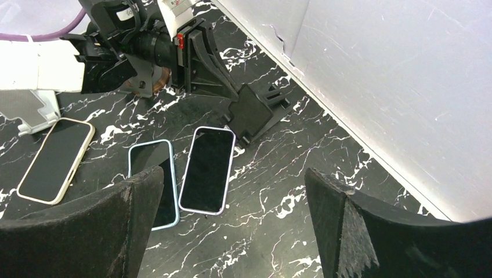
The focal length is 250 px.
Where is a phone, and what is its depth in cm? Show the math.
Position in the image: (45, 182)
Edge pixels: (35, 201), (76, 120)
Size in pixels = sqrt((76 - 35)^2 + (201 - 120)^2) = 91 px
Real size: about 15.2 cm
Distance = focal length * real size / size in pixels = 250 * 15.2 / 91 = 41.8 cm
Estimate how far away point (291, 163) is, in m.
0.447
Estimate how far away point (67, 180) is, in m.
0.424
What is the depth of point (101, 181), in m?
0.434
